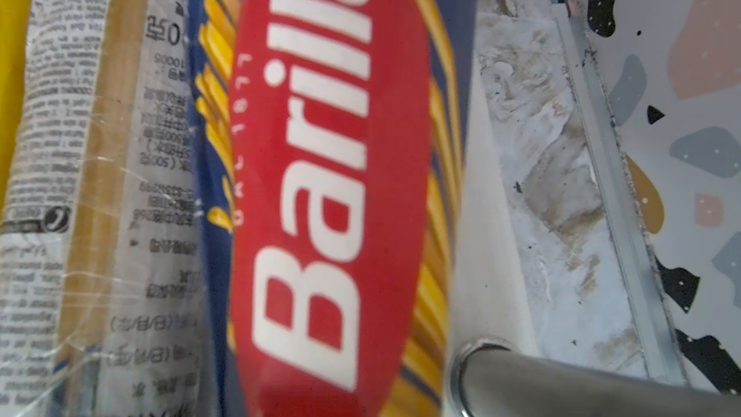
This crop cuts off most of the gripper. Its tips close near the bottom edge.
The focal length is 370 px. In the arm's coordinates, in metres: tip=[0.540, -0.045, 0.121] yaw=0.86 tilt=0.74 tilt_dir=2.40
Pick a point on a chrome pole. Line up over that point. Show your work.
Chrome pole: pixel (594, 416)
Spot straight below the gripper: (313, 407)
Error right in the picture: about 0.055 m
Error up in the picture: about 0.004 m
Picture right, in the arm's axes = (cos(yaw), sin(yaw)) = (cos(0.86), sin(0.86)) = (0.652, 0.758)
Picture up, in the arm's axes = (-sin(yaw), cos(yaw)) = (-0.758, 0.652)
Move = error right * picture right + error up * picture up = 0.055 * (0.652, 0.758) + 0.004 * (-0.758, 0.652) = (0.033, 0.044) m
Target = tip + move = (0.540, -0.045) + (0.033, 0.044) = (0.573, -0.001) m
Distance to move = sqrt(0.033^2 + 0.044^2) = 0.055 m
Lined up already (within 0.02 m)? 0.055 >= 0.02, so no
